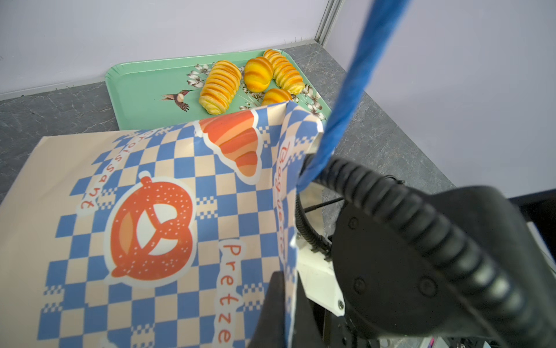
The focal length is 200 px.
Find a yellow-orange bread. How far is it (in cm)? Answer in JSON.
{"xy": [288, 77], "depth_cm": 49.3}
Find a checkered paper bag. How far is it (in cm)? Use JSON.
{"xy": [147, 235], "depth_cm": 14.1}
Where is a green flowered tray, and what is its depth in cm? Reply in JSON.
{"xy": [145, 85], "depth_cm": 41.3}
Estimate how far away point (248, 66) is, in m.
0.463
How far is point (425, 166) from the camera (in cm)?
54.5
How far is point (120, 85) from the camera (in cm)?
39.5
